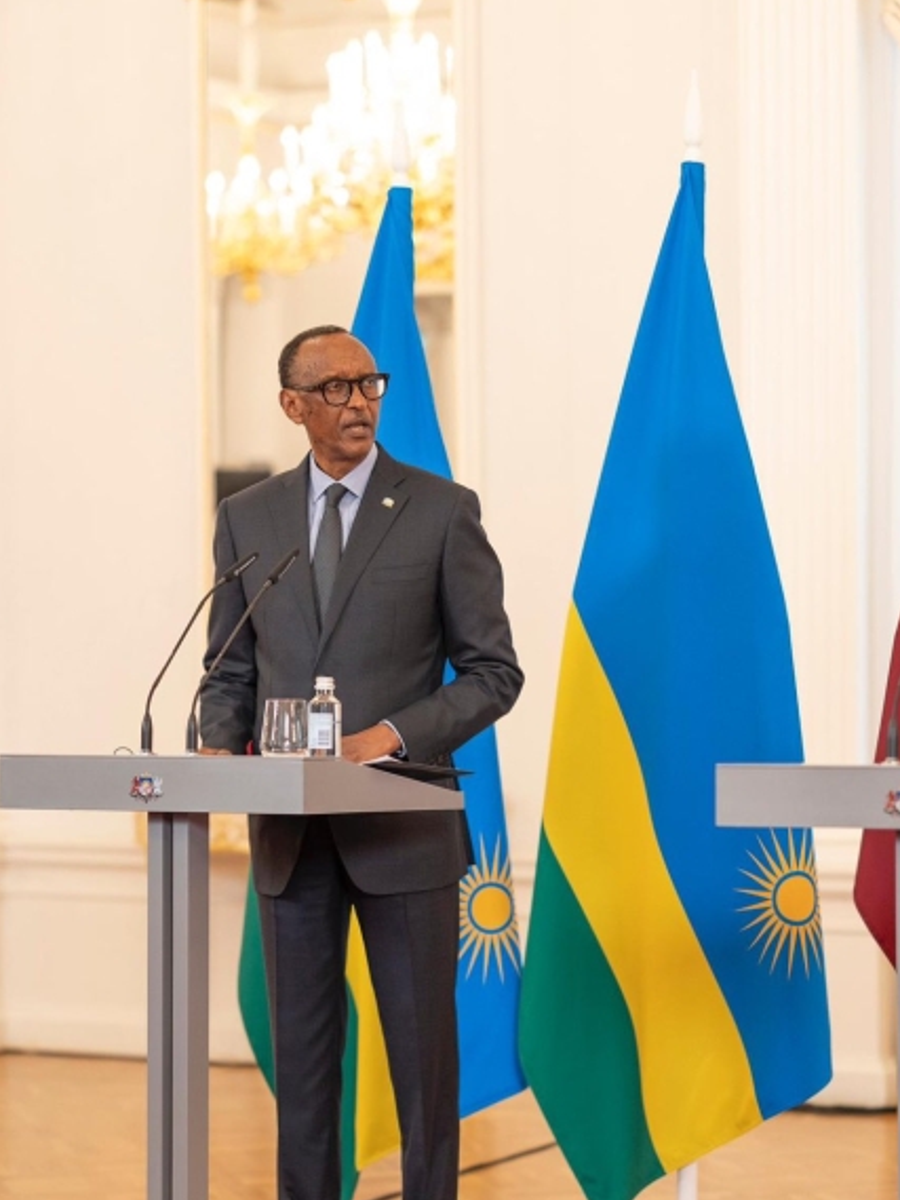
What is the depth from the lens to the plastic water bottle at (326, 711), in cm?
340.4
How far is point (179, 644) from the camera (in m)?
3.716
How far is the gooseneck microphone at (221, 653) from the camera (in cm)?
382.4
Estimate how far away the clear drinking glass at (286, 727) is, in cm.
333.0
